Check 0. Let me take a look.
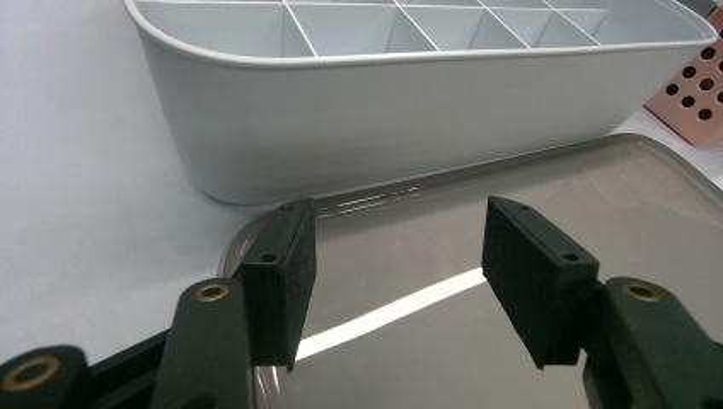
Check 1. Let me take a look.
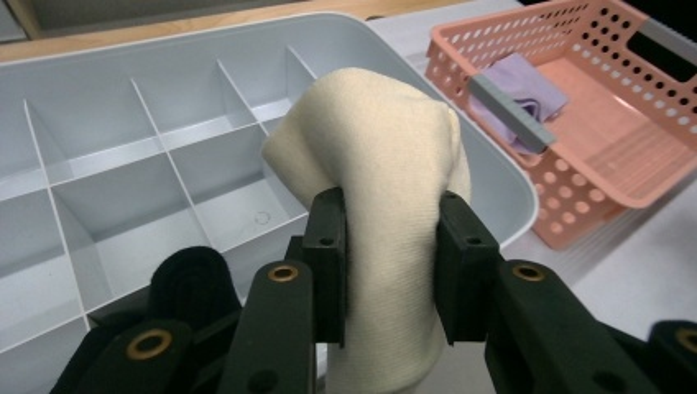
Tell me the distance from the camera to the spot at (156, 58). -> 249 millimetres
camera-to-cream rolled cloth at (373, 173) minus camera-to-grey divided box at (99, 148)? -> -190 millimetres
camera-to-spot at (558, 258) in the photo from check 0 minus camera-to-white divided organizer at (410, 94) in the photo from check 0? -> -67 millimetres
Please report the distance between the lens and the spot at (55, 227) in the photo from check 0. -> 140 millimetres
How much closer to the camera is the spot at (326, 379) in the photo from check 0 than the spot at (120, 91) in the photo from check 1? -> 123 millimetres
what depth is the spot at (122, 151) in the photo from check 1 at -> 273 millimetres
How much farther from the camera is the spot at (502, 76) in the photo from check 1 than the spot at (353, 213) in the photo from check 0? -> 195 millimetres
